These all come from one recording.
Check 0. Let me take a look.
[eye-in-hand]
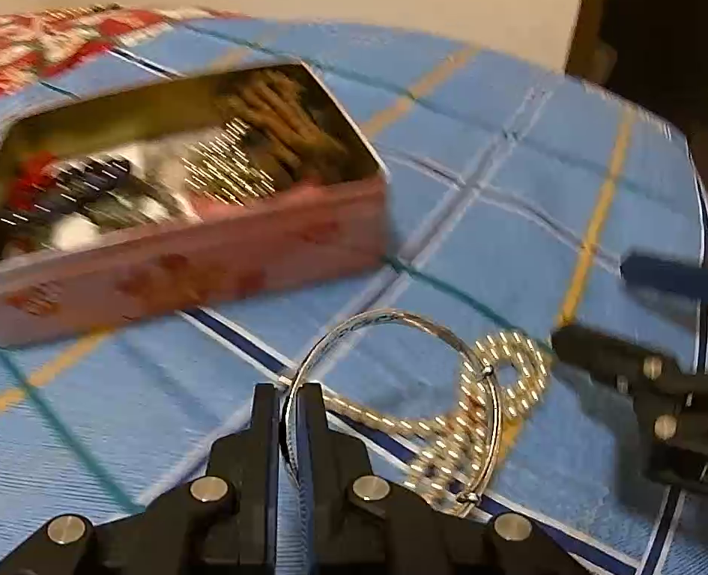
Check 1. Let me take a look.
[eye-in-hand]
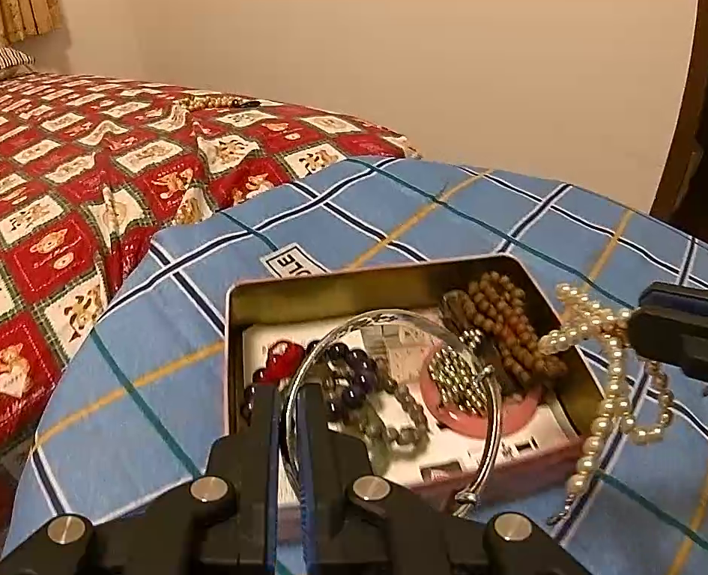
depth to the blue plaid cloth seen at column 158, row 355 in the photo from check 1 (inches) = 10.9
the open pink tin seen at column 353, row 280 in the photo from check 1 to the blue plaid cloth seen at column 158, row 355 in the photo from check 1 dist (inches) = 5.3
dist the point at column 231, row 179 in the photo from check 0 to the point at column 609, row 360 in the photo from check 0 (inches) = 7.5
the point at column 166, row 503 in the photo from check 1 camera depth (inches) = 2.8
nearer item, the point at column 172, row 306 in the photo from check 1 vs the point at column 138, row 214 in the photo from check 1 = point at column 172, row 306 in the photo from check 1
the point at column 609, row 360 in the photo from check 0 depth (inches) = 5.7
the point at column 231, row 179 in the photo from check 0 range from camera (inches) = 8.8
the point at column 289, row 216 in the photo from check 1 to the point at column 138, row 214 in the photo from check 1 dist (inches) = 6.0
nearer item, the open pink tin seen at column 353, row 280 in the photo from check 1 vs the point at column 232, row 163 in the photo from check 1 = open pink tin seen at column 353, row 280 in the photo from check 1
